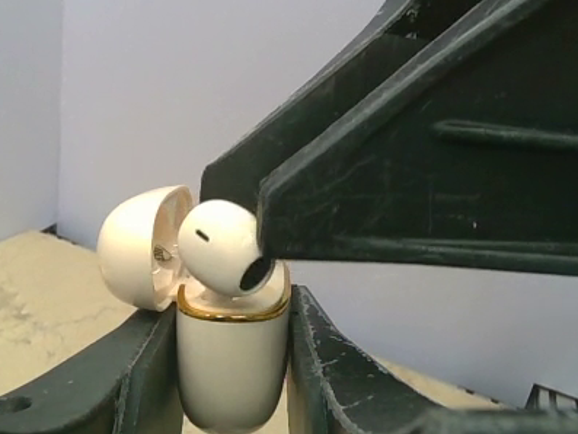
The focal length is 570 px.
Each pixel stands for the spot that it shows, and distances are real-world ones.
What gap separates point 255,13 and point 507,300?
1.503 feet

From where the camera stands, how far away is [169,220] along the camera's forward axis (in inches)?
4.44

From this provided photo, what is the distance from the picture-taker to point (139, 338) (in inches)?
4.05

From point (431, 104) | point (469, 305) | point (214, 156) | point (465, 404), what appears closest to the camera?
point (431, 104)

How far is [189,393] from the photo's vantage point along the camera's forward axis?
0.363 ft

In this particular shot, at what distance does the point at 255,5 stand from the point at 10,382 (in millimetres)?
501

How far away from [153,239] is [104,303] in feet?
2.119

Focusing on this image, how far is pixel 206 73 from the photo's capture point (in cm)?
73.7

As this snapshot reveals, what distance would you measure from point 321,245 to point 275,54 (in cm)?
63.4

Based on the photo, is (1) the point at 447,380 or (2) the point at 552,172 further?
(1) the point at 447,380

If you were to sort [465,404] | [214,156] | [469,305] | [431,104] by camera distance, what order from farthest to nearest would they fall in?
[214,156] → [469,305] → [465,404] → [431,104]

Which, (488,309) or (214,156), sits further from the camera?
(214,156)

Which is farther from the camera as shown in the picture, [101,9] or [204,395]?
[101,9]

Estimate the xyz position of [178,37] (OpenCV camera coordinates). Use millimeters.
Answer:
(-146, -236, 736)

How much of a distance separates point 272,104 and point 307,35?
95 mm

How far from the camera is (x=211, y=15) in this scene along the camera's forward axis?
71.1cm

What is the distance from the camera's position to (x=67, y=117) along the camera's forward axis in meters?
0.843

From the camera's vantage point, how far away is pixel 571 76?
106 mm

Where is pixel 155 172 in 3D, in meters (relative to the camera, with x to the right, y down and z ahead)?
(-0.194, -0.064, 0.813)

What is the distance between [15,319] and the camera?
25.23 inches

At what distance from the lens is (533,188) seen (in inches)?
4.21

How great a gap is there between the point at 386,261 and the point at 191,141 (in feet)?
2.301

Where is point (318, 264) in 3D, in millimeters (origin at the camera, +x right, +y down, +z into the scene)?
(38, 62, 755)
